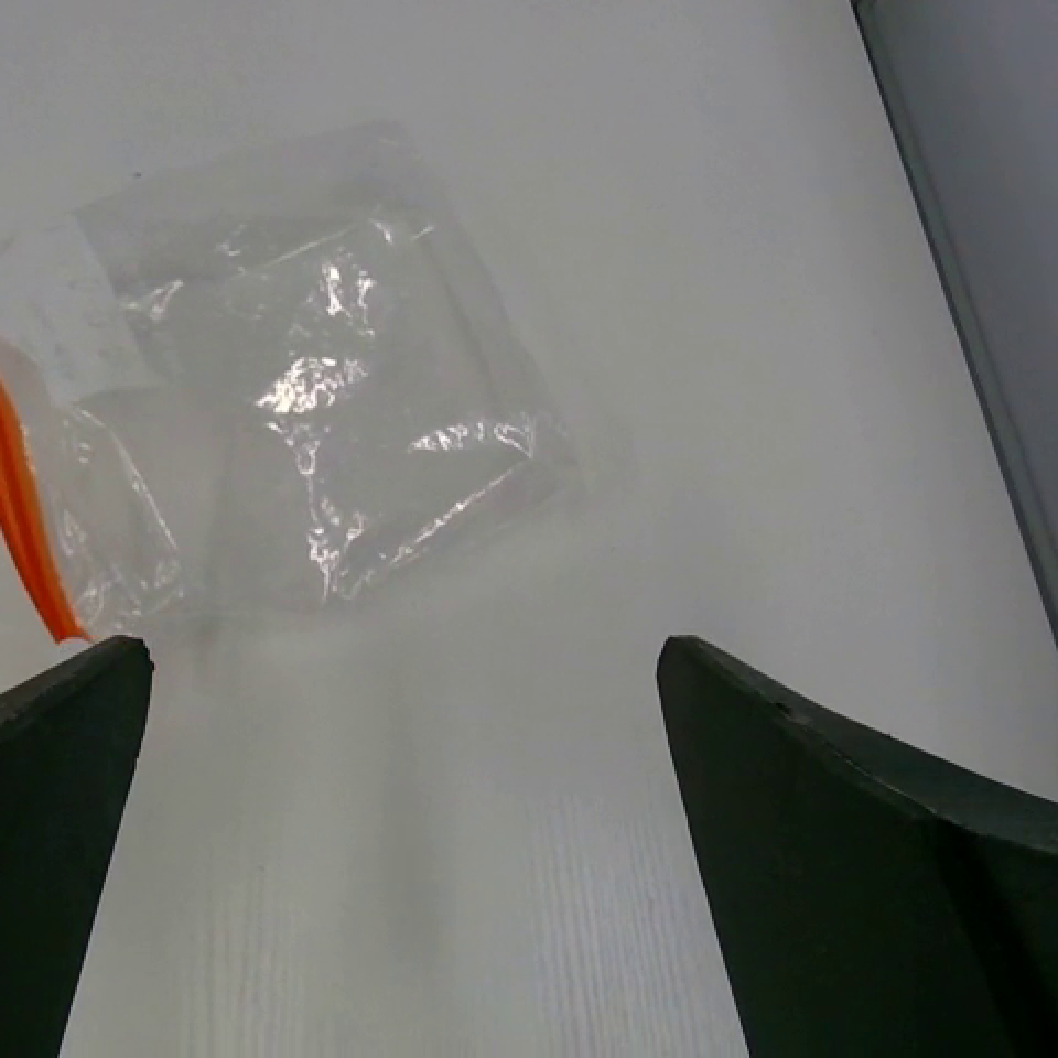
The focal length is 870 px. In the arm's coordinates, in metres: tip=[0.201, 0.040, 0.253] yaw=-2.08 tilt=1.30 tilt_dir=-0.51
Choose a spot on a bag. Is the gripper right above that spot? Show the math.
Bag: pixel (254, 391)
Where the gripper would land: (416, 816)
Gap right in the image ≈ -0.083 m
Gap up in the image ≈ 0.209 m
Image right, in the arm's axes = (cos(yaw), sin(yaw)) = (cos(-2.08), sin(-2.08)) = (-0.487, -0.873)
Image up, in the arm's axes = (-sin(yaw), cos(yaw)) = (0.873, -0.487)
Move = gap right × image right + gap up × image up = -0.083 × (-0.487, -0.873) + 0.209 × (0.873, -0.487) = (0.223, -0.029) m
Goal = tip + move = (0.201, 0.040) + (0.223, -0.029) = (0.424, 0.011) m
Length of the move = √(0.223² + (-0.029)²) = 0.225 m
Lined up (within 0.02 m)? 0.225 ≥ 0.02, so no
